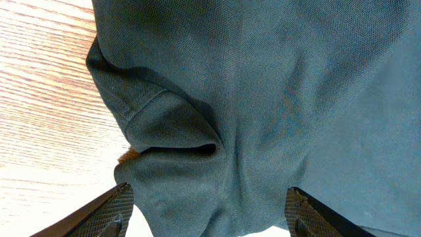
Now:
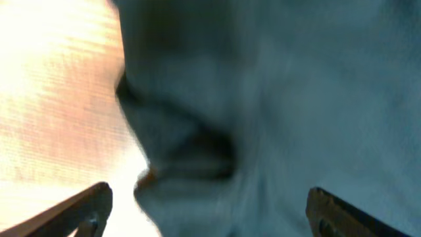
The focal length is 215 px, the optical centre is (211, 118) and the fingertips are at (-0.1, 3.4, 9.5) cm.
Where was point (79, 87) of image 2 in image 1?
[51, 64]
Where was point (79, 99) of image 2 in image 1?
[51, 77]
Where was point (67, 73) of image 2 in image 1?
[37, 49]
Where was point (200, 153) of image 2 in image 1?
[180, 132]
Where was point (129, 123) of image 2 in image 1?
[105, 103]
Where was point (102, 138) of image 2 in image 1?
[78, 120]
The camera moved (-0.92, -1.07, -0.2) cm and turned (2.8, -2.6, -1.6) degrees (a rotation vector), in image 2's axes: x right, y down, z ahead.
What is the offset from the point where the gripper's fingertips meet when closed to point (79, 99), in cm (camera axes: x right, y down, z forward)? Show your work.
Same point in image 1: (51, 77)
Lens distortion: small
Corrected for the turn = (51, 77) rotated by (-2.8, 2.6, 1.6) degrees = (68, 85)
Disparity in y = 85 - 99 = -14 px
Pixels from centre = 85 - 118 = -33 px
Depth = (focal length * move down - pixels from centre * move ahead) / disparity = (215 * (-1.07) - (-33) * (-0.2)) / (-14) = (-230.05 - 6.6) / (-14) = -236.65 / (-14) = 16.9 cm
Right of the camera = (x - centre x) * depth / focal length = (79 - 211) * 16.9 / 215 = -10.4 cm
Down from the camera = (y - centre y) * depth / focal length = (99 - 118) * 16.9 / 215 = -1.5 cm
From the fingertips = (right, down, depth) - fingertips = (-10.4, -1.5, 16.9) - (-0.1, 3.4, 9.5) = (-10.3, -4.9, 7.4) cm
Between the fingers? no
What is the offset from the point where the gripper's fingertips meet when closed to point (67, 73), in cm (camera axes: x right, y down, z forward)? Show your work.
Same point in image 1: (37, 49)
Lens distortion: small
Corrected for the turn = (37, 49) rotated by (-2.8, 2.6, 1.6) degrees = (57, 58)
Disparity in y = 58 - 73 = -15 px
Pixels from centre = 58 - 118 = -60 px
Depth = (focal length * move down - pixels from centre * move ahead) / disparity = (215 * (-1.07) - (-60) * (-0.2)) / (-15) = (-230.05 - 12) / (-15) = -242.05 / (-15) = 16.1 cm
Right of the camera ≈ -10.9 cm
Down from the camera ≈ -3.5 cm
From the fingertips = (right, down, depth) - fingertips = (-10.9, -3.5, 16.1) - (-0.1, 3.4, 9.5) = (-10.8, -6.9, 6.6) cm
Between the fingers? no
